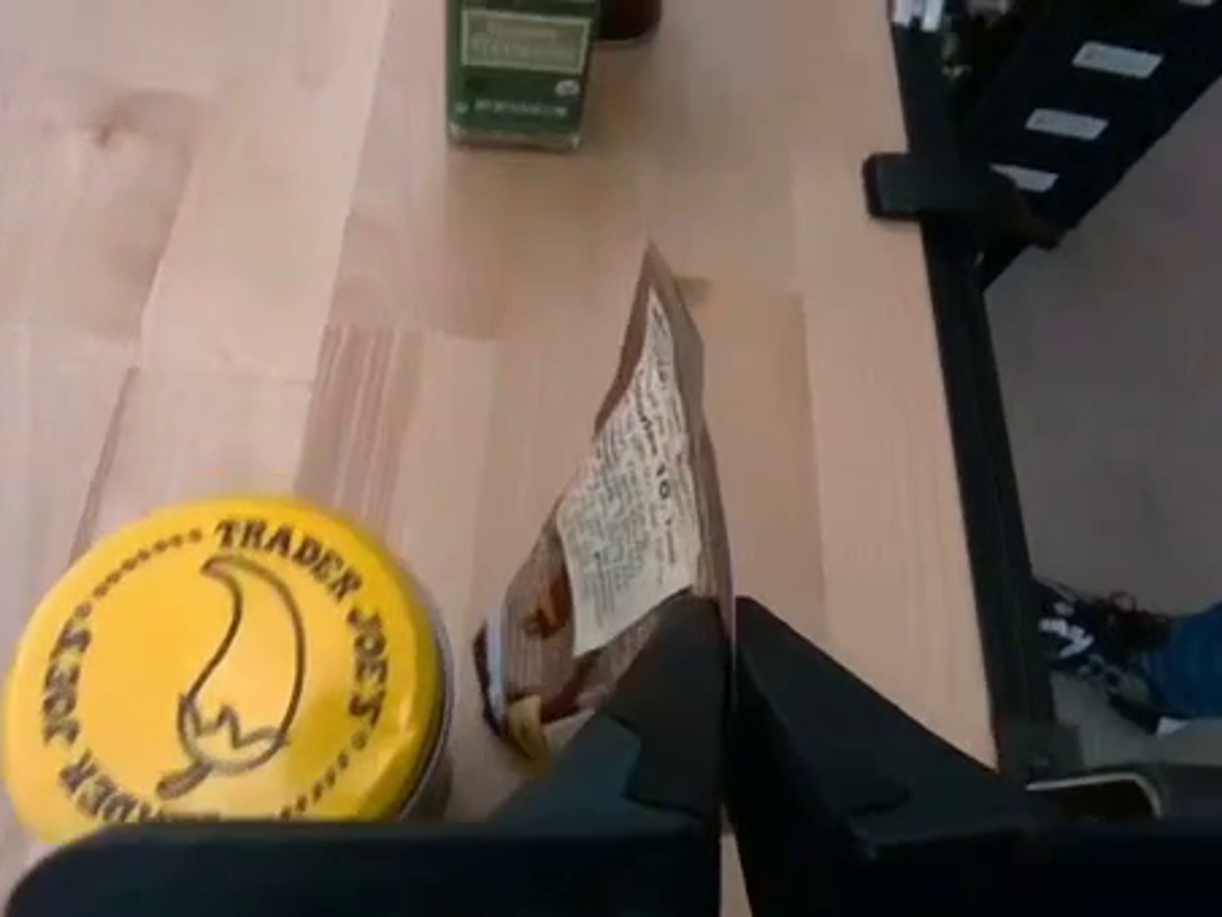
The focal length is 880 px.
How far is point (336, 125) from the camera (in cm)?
27.2
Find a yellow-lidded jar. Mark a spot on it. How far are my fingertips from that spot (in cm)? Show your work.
Where the fingertips would meet: at (704, 649), depth ≈ 11.0 cm
Yellow-lidded jar: at (228, 672), depth ≈ 9.9 cm
Ahead = object depth − fingertip depth = 9.9 − 11.0 = -1.1 cm
Right of the fingertips ≈ -5.5 cm
Down from the fingertips ≈ 0.1 cm
Straight-line distance = √(ahead² + right² + down²) = √((-1.1)² + (-5.5)² + 0.1²) = 5.6 cm
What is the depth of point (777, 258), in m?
0.28
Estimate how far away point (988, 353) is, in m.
0.28
